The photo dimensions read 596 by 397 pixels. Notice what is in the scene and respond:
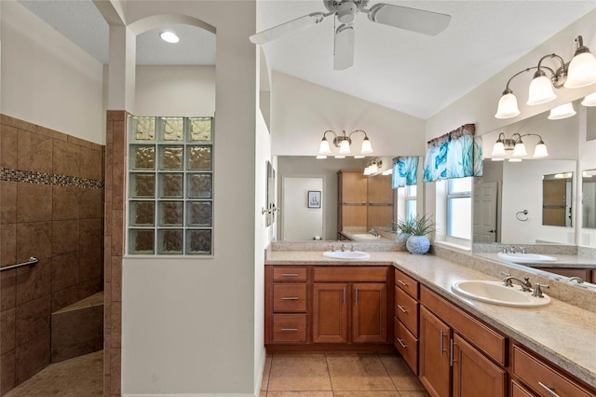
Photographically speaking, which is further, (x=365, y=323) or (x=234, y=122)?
(x=365, y=323)

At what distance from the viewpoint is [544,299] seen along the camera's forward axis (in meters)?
1.63

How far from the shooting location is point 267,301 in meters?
2.75

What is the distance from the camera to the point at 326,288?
2783 millimetres

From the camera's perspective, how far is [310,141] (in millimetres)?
3410

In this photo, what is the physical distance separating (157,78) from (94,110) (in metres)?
0.72

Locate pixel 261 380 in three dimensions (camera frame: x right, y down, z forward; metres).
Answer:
(-0.29, 1.45, 2.40)

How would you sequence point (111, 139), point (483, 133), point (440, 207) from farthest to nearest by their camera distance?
point (440, 207), point (483, 133), point (111, 139)

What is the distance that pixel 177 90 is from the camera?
10.5ft

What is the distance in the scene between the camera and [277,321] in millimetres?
2766

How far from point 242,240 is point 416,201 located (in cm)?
219

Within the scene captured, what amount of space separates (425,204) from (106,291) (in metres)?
3.08

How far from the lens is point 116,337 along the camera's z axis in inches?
80.7

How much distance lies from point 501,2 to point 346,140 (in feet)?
5.98

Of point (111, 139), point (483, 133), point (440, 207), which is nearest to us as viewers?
point (111, 139)

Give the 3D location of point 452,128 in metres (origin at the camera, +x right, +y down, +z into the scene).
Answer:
(1.50, -0.68, 2.94)

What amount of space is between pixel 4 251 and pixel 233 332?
181 cm

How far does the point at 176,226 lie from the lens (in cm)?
210

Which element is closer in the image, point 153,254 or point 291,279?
point 153,254

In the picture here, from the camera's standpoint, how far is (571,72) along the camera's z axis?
1528mm

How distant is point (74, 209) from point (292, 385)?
2.56 meters

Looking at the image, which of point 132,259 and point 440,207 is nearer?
point 132,259

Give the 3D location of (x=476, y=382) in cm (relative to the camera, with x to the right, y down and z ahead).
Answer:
(92, 95, 155)
